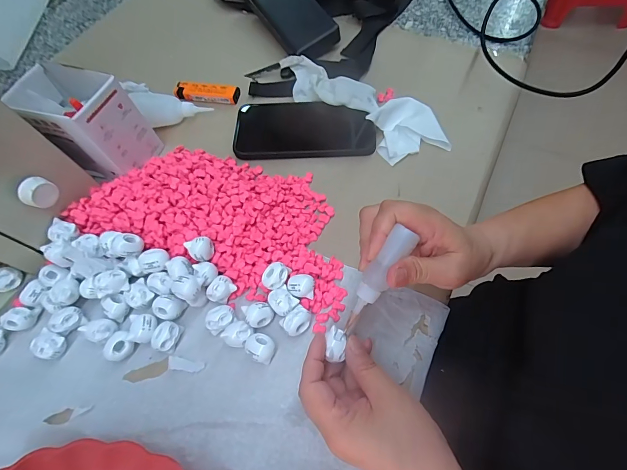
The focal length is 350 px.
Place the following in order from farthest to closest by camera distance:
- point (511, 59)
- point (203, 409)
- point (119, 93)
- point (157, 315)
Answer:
point (511, 59) → point (119, 93) → point (157, 315) → point (203, 409)

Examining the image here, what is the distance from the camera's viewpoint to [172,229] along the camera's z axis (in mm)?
353

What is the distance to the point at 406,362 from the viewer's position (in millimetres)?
292

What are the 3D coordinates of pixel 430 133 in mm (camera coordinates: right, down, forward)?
(132, -114, 385)

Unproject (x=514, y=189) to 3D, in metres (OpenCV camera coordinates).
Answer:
(0.794, -0.180, 1.310)

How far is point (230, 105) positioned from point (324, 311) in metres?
0.30

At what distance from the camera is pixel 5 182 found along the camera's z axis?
1.081ft

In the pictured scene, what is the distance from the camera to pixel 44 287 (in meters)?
0.36

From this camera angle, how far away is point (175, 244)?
1.158ft

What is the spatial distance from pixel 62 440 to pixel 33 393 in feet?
0.20

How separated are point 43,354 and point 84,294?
2.23 inches

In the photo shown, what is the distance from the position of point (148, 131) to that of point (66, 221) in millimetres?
127

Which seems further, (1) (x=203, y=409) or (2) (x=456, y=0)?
(2) (x=456, y=0)

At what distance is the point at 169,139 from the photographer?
0.46 metres

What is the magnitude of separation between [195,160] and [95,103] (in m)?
0.10

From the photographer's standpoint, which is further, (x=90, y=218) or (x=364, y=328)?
(x=90, y=218)

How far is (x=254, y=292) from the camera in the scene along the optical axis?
340 mm

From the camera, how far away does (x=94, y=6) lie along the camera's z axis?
0.61 meters

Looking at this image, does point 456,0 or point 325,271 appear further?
point 456,0

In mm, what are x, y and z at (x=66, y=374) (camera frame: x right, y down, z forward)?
(-213, 122, 332)

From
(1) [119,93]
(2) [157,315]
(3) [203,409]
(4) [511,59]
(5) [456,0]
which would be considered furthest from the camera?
(5) [456,0]

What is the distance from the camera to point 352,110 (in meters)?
0.41

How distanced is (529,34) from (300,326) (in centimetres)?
48.5
